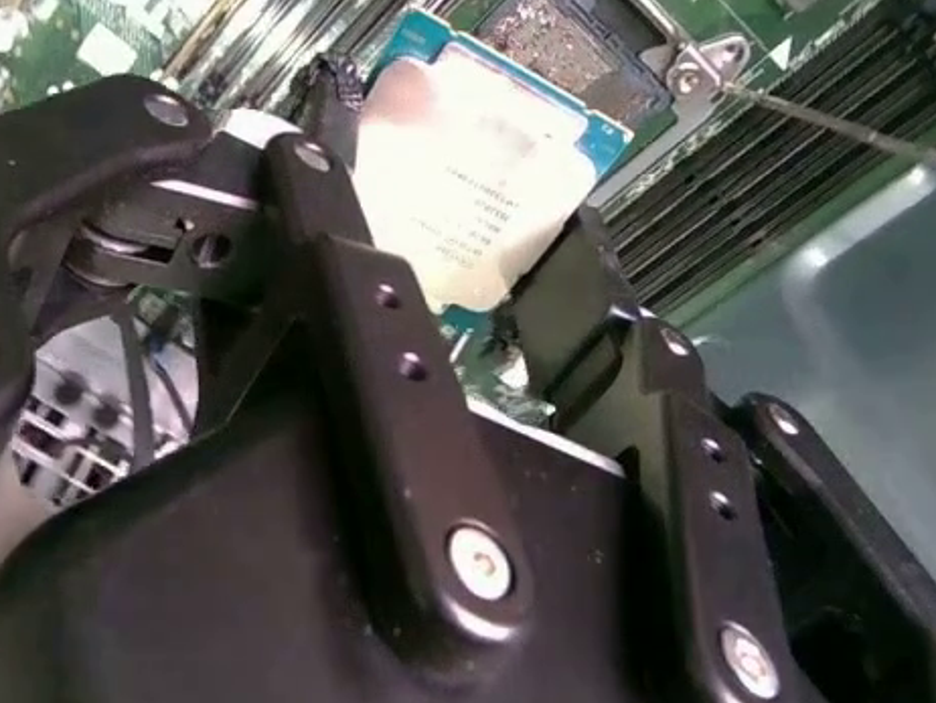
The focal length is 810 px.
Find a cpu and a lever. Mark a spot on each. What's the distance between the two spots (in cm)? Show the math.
Cpu: at (483, 169), depth ~ 14.5 cm
Lever: at (837, 126), depth ~ 21.1 cm
Offset across the image ~ 10.3 cm
Depth offset = 21.1 - 14.5 = 6.6 cm
Total distance = sqrt(offset across the image**2 + depth offset**2) = sqrt(10.3**2 + 6.6**2) = 12.2 cm
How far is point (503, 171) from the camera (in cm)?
14.5
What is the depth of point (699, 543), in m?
0.080
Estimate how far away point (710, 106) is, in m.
0.216
